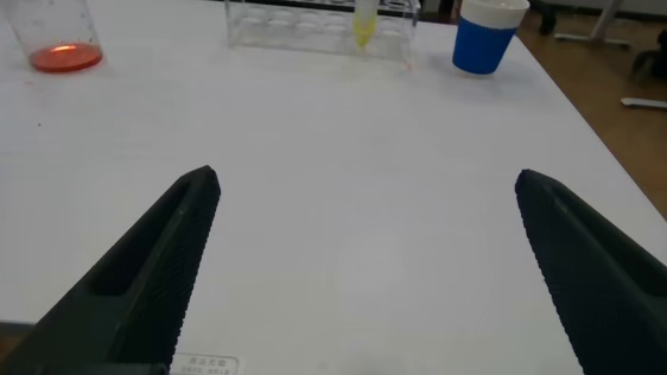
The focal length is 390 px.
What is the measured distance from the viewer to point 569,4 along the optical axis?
3.144 m

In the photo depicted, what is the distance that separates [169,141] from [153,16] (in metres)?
0.324

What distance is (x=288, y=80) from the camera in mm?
458

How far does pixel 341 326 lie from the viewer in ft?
0.758

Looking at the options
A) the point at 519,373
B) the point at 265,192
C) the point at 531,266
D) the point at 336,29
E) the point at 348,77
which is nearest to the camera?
the point at 519,373

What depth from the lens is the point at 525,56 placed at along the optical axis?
22.26 inches

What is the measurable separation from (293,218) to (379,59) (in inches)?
12.23

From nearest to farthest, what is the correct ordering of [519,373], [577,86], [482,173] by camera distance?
1. [519,373]
2. [482,173]
3. [577,86]

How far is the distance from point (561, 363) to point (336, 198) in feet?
0.619

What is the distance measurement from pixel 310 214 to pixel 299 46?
0.305m

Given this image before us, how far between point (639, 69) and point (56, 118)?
3096 millimetres

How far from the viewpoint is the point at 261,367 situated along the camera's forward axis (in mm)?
209

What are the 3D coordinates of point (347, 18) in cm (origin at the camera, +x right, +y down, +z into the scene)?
(2.1, -25.7, 59.1)

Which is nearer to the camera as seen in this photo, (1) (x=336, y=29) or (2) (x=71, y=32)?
(2) (x=71, y=32)

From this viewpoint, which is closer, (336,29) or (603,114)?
(336,29)

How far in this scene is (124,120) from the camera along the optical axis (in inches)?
14.68

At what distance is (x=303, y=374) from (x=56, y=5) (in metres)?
0.425

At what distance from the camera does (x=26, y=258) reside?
25.0cm

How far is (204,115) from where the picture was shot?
0.389 m

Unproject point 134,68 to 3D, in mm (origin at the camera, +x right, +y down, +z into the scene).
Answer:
(-230, -138, 451)

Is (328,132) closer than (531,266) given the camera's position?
No

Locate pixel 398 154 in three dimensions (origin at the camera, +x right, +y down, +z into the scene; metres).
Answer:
(0.061, -0.031, 0.366)

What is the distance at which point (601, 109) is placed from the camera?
1.988 m
